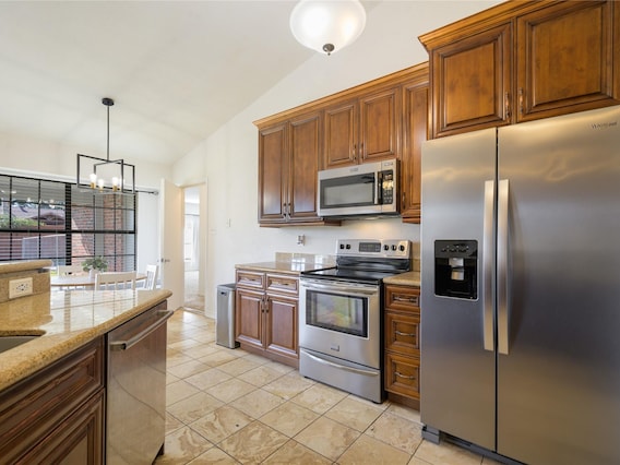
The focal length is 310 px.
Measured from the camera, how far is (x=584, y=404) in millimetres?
1434

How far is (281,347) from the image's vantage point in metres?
2.98

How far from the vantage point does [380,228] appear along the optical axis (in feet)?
9.84

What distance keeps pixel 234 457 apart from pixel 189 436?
14.7 inches

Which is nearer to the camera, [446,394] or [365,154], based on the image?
[446,394]

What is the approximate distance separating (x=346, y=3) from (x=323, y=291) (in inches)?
75.9

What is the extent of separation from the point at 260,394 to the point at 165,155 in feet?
14.6

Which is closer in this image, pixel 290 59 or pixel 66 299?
pixel 66 299

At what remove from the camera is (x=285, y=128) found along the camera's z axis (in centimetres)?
336

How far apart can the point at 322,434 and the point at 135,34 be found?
3.60 meters

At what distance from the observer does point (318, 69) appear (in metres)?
3.55

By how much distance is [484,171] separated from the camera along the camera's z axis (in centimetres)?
171

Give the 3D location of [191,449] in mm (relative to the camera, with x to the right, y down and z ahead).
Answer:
(-694, 1272, 1820)

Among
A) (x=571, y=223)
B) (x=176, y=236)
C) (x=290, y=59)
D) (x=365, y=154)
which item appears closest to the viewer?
(x=571, y=223)

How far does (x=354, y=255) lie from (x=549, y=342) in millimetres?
1723

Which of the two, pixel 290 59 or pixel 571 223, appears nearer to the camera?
pixel 571 223

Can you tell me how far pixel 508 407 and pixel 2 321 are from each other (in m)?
2.27

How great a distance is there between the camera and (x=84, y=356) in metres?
1.02

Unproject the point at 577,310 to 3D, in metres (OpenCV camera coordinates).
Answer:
(1.28, 0.37, 1.45)

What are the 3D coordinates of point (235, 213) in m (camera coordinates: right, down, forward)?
(-1.06, -0.27, 4.38)

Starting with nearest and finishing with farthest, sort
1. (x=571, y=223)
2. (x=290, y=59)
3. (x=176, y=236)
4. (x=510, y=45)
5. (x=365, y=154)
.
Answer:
(x=571, y=223)
(x=510, y=45)
(x=365, y=154)
(x=290, y=59)
(x=176, y=236)

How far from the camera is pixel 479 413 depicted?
1.71 metres

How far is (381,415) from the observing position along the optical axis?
2.18 meters
